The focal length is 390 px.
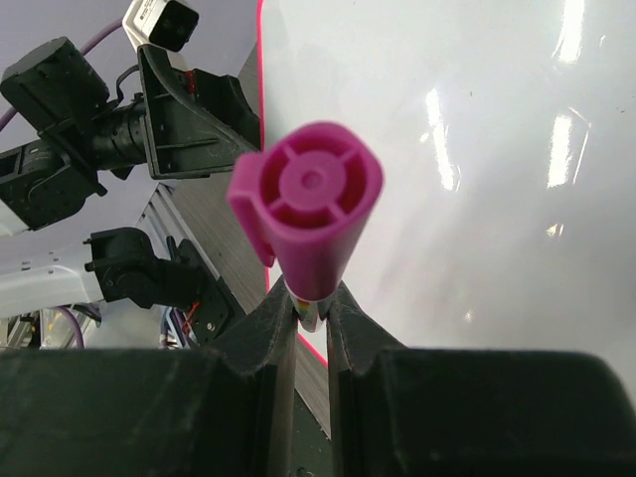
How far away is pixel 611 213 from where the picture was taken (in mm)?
139

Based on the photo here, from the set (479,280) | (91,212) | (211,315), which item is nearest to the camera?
(479,280)

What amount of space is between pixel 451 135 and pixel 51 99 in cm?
33.4

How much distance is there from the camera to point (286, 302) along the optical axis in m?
0.11

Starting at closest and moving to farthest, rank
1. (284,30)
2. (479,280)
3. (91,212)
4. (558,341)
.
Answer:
1. (558,341)
2. (479,280)
3. (284,30)
4. (91,212)

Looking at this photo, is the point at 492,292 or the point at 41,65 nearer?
the point at 492,292

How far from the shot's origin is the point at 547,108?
0.478 feet

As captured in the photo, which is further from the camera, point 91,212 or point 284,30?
point 91,212

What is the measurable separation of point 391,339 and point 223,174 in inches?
22.50

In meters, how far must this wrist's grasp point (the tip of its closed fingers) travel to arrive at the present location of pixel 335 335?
0.06

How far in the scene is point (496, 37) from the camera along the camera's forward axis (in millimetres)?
151

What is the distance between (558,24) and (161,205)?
718 millimetres

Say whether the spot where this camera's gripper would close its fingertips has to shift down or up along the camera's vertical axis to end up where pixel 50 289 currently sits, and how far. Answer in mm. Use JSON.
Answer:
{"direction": "down", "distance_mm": 41}

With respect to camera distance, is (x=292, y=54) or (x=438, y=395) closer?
(x=438, y=395)

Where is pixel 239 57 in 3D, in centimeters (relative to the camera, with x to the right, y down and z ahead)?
(-14.7, -33.6, 71.8)

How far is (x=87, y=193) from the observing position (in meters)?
0.37

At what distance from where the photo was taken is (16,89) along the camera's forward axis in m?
0.32

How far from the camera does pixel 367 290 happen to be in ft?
0.85

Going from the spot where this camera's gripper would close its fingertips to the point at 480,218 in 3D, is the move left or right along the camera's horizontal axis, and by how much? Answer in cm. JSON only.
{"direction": "right", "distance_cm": 7.7}

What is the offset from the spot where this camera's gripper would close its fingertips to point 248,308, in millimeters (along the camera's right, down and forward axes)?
(-84, 69, 332)

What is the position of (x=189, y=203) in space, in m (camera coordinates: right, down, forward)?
(-0.225, -0.060, 0.672)

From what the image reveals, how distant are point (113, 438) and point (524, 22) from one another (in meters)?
0.17

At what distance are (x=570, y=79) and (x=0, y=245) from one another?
0.85m

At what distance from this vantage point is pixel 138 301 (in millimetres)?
489

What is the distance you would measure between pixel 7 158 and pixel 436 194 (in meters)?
0.38

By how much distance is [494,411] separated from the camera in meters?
0.03

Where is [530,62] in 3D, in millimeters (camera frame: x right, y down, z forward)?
(80, -66, 145)
